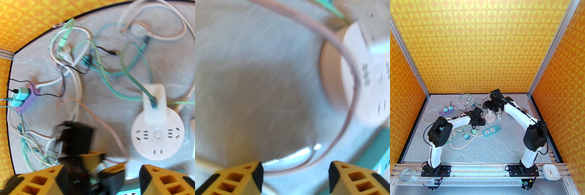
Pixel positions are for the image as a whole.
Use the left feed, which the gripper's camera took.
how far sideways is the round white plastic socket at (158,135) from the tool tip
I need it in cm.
10.0 centimeters to the right
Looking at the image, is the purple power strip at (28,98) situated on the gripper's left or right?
Left
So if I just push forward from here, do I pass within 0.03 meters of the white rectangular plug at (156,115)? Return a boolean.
False
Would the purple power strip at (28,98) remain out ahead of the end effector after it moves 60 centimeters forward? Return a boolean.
False
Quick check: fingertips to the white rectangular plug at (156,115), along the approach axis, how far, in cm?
~8.1 centimeters
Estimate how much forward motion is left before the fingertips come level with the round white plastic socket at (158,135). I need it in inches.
~3.9 inches
